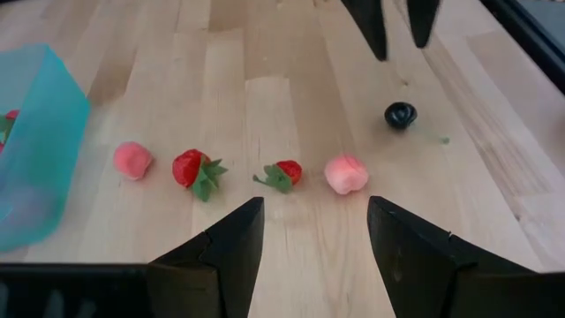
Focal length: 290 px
Question: Farther one, the spot at pixel (103,34) or the spot at pixel (335,96)? Reply in plain English.
Answer: The spot at pixel (103,34) is farther.

Question: Farther one, the spot at pixel (237,84) or the spot at pixel (114,177)? Reply in plain English.
Answer: The spot at pixel (237,84) is farther.

Question: Farther one, the spot at pixel (98,226) or the spot at pixel (395,294)? Reply in plain English.
Answer: The spot at pixel (98,226) is farther.

Question: So how far is the spot at pixel (335,96) from the spot at pixel (103,34)? In meters, please. Reply in plain English.
Answer: About 0.349m, straight-line.

Question: what depth is the spot at pixel (538,24) at
In meters, please. Reply in plain English.
Answer: Close to 0.294m.

Question: Any idea how far the spot at pixel (98,226) is from the spot at pixel (395,294)? In meters, please. Reply in plain English.
Answer: 0.239m or so.

